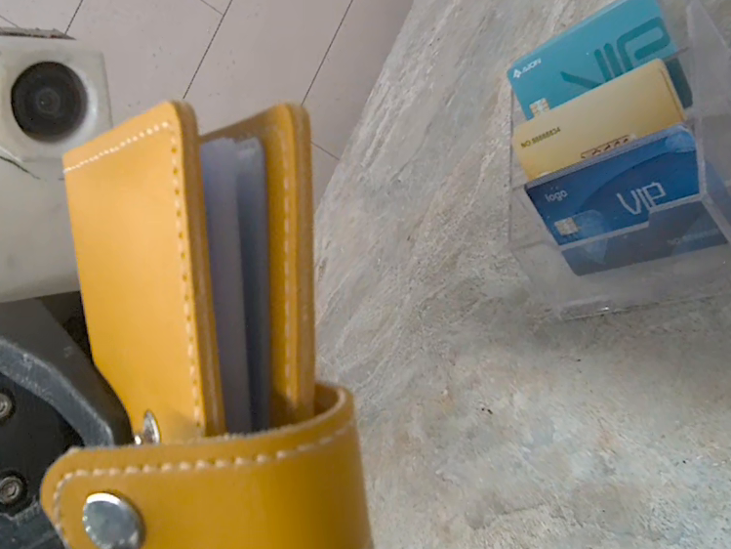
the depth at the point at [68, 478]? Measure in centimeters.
Close to 9.3cm.

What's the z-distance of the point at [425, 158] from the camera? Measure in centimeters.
57.0cm or so.

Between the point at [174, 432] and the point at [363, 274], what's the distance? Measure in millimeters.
About 467mm.

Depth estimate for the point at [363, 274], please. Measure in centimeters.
It's roughly 57.3cm from the lens.

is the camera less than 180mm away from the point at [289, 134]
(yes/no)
Yes.

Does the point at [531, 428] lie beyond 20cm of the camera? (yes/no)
Yes.

